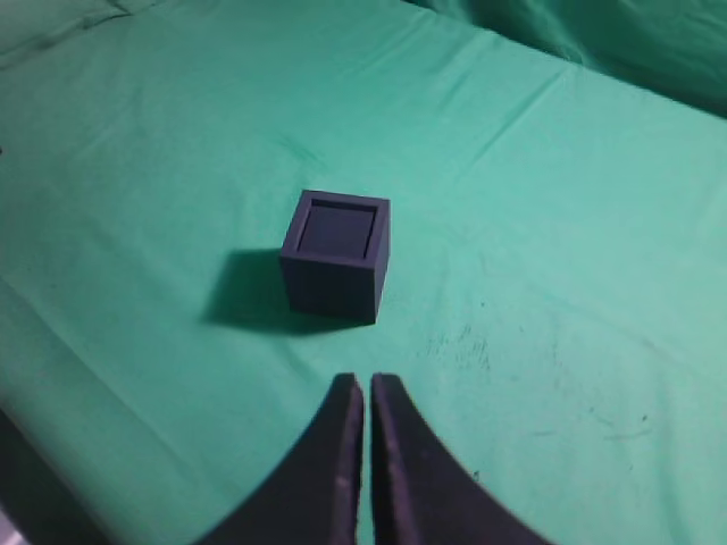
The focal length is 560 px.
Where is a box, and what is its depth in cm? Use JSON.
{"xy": [337, 254], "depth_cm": 46.0}
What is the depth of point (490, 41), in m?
0.827
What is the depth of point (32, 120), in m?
0.727
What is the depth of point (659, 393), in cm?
46.2
